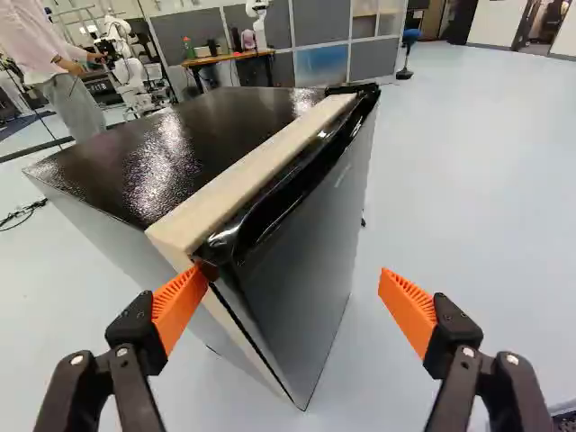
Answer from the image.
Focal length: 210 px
What is the depth value of the dark handle at (288, 175)? Report lengths in centimetres. approximately 22.2 centimetres
Check if the cream strip at (244, 175) is closer to camera than the door at (306, 271). yes
Depth estimate for the point at (193, 278), please. Report lengths in centimetres. approximately 15.5 centimetres
